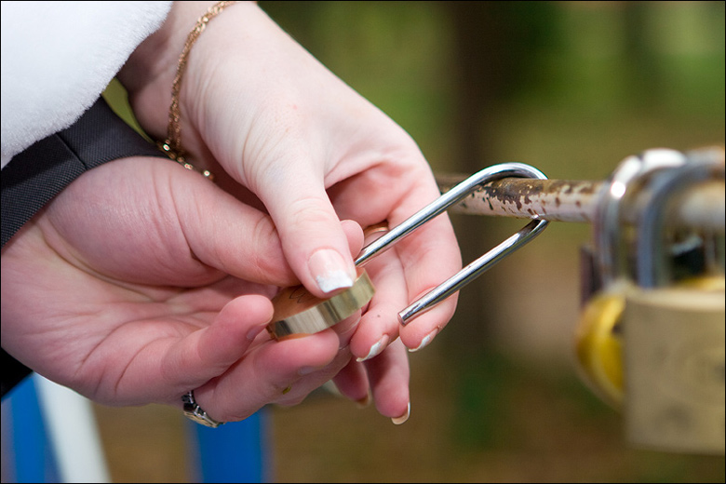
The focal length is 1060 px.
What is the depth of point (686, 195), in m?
0.198
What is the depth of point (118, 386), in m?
0.333
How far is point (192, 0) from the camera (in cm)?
35.6
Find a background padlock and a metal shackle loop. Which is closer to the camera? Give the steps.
Background padlock: at (675, 333), depth ≈ 23.5 cm
Metal shackle loop: at (441, 208), depth ≈ 27.5 cm
Depths: 23.5 < 27.5
Closer to the camera: background padlock
